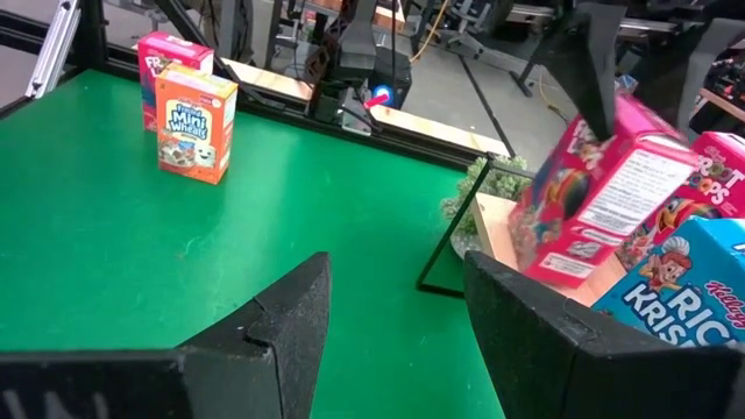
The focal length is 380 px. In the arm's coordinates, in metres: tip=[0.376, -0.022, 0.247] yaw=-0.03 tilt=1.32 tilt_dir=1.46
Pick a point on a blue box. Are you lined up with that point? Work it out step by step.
Blue box: at (676, 298)
Where the gripper would land if lowered vertically: below the picture
Error right in the picture ≈ 0.122 m
Error up in the picture ≈ 0.027 m
Picture right, in the arm's axes = (cos(yaw), sin(yaw)) = (cos(-0.03), sin(-0.03)) = (1.000, -0.030)
Picture up, in the arm's axes = (-sin(yaw), cos(yaw)) = (0.030, 1.000)
Move = error right * picture right + error up * picture up = 0.122 * (1.000, -0.030) + 0.027 * (0.030, 1.000) = (0.123, 0.023) m
Goal = tip + move = (0.376, -0.022) + (0.123, 0.023) = (0.499, 0.001) m
Length of the move = sqrt(0.123^2 + 0.023^2) = 0.125 m
Lined up (within 0.02 m)? 0.125 >= 0.02, so no
